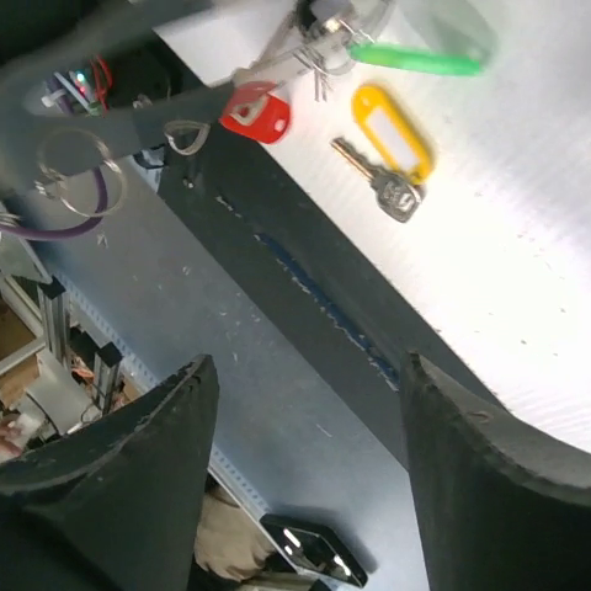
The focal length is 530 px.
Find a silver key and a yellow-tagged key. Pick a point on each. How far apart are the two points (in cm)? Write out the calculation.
Silver key: pixel (400, 197), depth: about 24.9 cm
Yellow-tagged key: pixel (397, 140), depth: about 23.4 cm
Offset in the image plane: about 2.2 cm
Depth offset = 24.9 - 23.4 = 1.5 cm
Distance = sqrt(offset in the image plane^2 + depth offset^2) = sqrt(2.2^2 + 1.5^2) = 2.7 cm
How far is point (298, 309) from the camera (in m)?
0.362
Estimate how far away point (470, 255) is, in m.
0.242
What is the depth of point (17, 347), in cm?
247.5
